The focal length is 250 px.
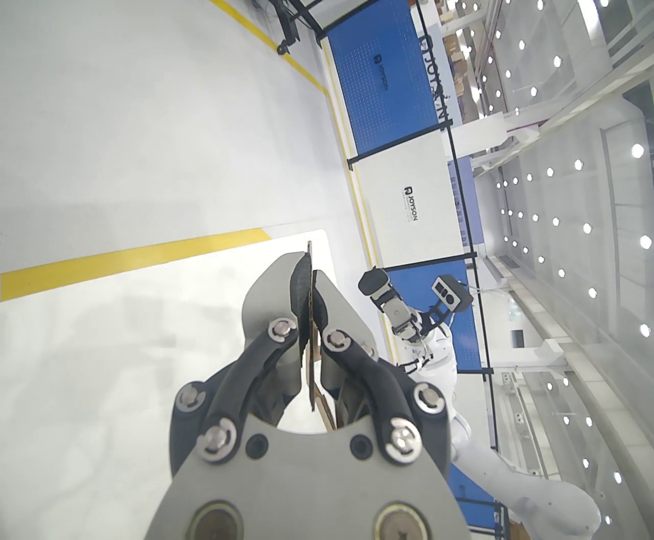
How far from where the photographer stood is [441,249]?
274.9cm

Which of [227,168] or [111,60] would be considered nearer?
[111,60]

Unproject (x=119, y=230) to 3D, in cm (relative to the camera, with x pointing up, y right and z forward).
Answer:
(15.0, -66.1, 81.1)

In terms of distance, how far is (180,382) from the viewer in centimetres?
31.7

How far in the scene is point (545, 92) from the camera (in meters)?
3.56

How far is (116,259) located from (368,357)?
98.7cm

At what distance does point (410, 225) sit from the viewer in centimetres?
284.7

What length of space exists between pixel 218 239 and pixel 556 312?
664.2 centimetres

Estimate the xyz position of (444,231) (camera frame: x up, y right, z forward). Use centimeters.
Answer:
(47.5, 146.9, 268.4)

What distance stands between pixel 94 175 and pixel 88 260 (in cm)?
28.7

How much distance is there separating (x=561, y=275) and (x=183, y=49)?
22.216 ft

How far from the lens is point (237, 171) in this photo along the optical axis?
1342 mm

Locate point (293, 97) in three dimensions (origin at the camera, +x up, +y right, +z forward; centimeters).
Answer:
(150.2, -16.1, 203.8)

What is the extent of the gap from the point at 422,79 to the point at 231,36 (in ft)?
6.62

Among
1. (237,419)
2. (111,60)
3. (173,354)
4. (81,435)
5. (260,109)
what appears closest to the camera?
(237,419)

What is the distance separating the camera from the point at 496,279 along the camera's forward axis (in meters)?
5.70

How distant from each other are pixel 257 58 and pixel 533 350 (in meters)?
6.30

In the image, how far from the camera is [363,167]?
2971 millimetres

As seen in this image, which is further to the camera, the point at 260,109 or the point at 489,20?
the point at 489,20

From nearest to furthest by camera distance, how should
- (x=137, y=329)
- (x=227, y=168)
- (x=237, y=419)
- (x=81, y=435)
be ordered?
1. (x=237, y=419)
2. (x=81, y=435)
3. (x=137, y=329)
4. (x=227, y=168)

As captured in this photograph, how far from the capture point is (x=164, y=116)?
3.301 feet

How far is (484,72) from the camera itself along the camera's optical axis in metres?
4.30

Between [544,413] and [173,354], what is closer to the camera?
[173,354]
